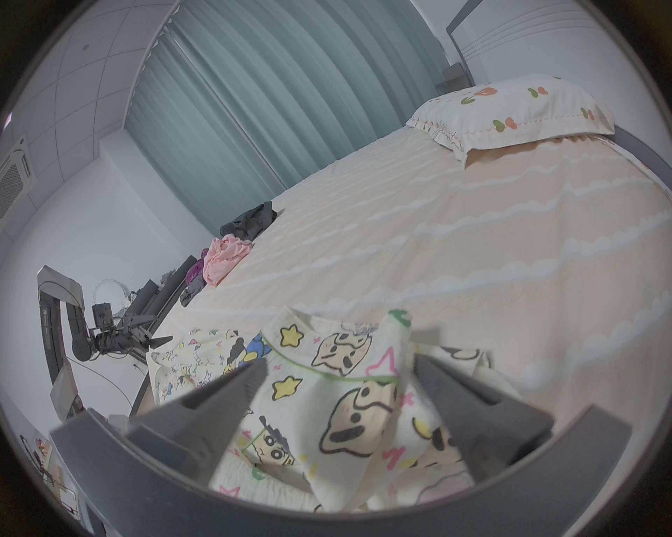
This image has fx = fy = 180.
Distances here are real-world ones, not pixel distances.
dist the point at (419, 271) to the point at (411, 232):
6.3 cm
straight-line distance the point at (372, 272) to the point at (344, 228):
13.8 cm
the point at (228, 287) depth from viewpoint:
43.8 cm
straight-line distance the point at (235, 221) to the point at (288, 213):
23.0 cm
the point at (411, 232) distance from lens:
19.7 cm
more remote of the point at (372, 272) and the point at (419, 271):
the point at (372, 272)
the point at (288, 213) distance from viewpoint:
64.0 cm
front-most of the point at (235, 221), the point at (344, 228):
the point at (344, 228)
